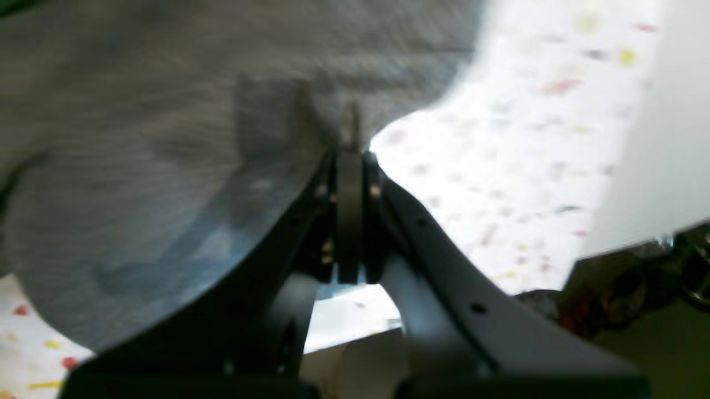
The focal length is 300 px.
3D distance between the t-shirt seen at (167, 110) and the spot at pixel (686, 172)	39.4 cm
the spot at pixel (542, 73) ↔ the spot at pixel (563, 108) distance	3.2 cm
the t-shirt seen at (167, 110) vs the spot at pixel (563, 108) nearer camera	The t-shirt seen at (167, 110)
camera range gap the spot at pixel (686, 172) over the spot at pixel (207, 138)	14.0 cm
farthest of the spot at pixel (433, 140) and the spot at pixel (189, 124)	The spot at pixel (433, 140)
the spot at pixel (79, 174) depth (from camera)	11.4 cm
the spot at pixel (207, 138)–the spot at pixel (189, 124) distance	0.8 cm
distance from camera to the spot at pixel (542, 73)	17.1 cm
